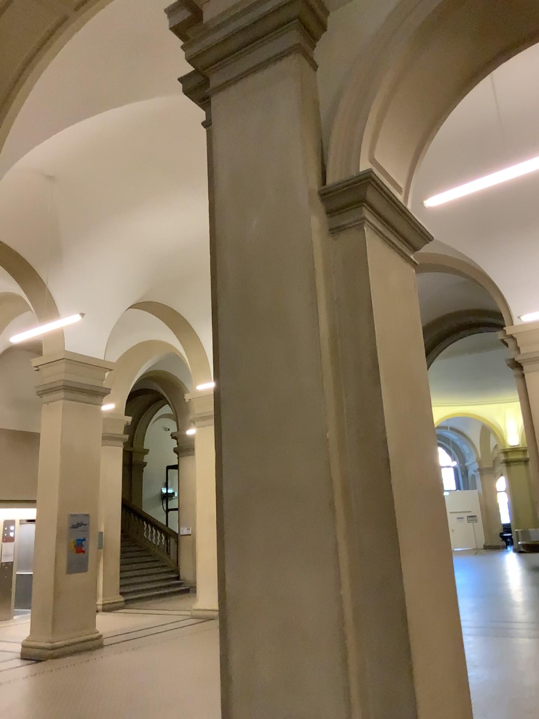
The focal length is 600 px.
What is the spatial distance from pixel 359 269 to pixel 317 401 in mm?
639

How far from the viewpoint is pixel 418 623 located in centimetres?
232

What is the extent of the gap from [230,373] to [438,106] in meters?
1.85

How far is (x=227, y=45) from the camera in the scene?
312cm

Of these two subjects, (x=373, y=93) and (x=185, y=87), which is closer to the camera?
(x=373, y=93)

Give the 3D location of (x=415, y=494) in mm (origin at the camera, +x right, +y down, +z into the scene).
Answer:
(624, 603, 2527)

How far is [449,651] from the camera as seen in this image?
2.58 meters

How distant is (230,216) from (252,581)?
1684 millimetres

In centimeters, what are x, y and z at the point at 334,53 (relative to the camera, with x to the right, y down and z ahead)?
(33, -151, 301)

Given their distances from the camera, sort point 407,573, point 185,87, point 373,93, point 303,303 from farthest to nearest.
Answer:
point 185,87 > point 373,93 > point 303,303 > point 407,573

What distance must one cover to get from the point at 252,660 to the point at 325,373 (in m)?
1.17

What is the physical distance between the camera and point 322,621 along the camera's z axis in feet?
7.34

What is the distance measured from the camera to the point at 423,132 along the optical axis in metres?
3.25

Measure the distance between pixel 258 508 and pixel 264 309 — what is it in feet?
2.86

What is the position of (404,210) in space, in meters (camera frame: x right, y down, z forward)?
(0.72, -0.75, 3.16)

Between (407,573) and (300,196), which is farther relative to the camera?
(300,196)

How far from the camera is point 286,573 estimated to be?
7.73 feet

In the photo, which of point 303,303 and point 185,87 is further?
point 185,87

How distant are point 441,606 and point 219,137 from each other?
8.15 ft

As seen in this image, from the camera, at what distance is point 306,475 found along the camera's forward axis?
240 cm

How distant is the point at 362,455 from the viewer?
2475 millimetres

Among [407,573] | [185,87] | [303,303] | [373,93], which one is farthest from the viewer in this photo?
[185,87]

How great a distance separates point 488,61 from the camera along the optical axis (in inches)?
124
